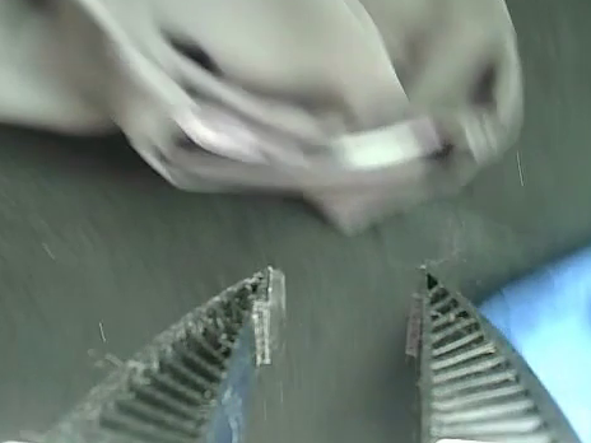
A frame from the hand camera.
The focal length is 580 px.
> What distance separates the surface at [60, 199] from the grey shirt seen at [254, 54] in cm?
10.3
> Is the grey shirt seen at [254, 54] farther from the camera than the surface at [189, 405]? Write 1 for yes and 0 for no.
1
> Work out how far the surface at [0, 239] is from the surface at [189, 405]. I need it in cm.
19.1
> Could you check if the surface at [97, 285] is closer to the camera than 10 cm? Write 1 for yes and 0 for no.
0
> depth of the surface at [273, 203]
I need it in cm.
25.7
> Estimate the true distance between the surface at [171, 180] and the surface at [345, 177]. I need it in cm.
7.6
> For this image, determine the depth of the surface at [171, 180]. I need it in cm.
24.9
